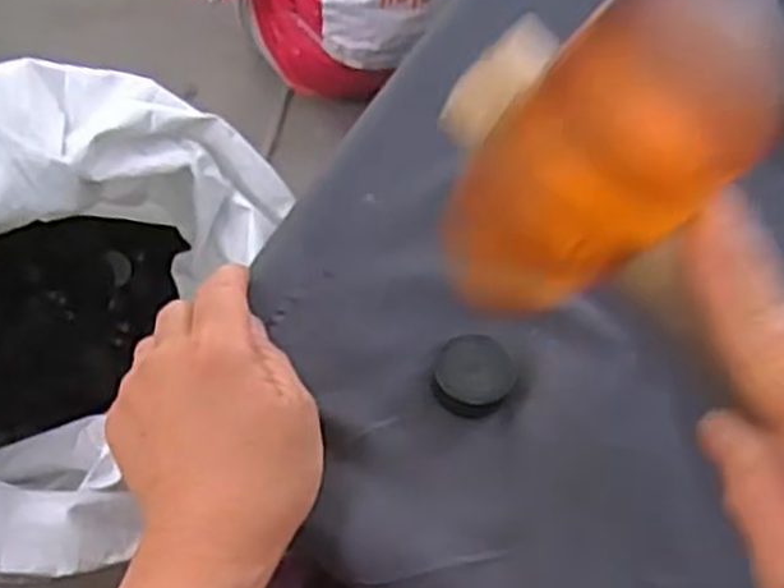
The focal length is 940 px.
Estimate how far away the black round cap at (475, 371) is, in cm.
39.4
